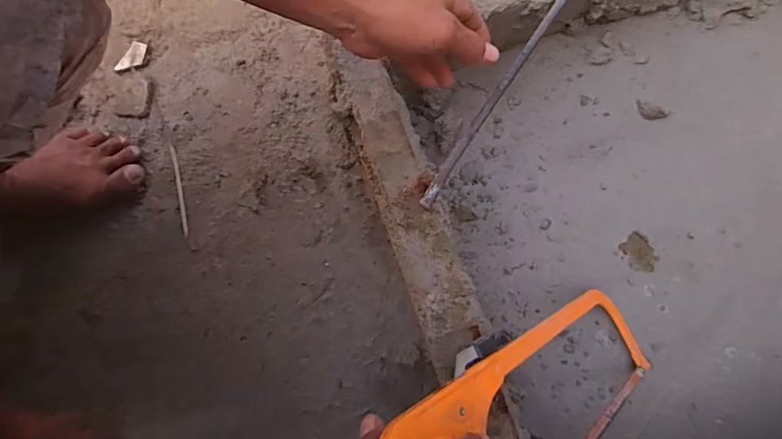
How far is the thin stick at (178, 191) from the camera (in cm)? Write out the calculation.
Edges: (172, 144), (187, 238)
Physical span ≈ 12.5 cm
Apparent span = √((187 - 172)² + (238 - 144)²) = 95 px
Focal length ≈ 470 px
Distance from the camera = focal length × physical span / apparent span = 470 × 12.5 / 95 = 61.8 cm
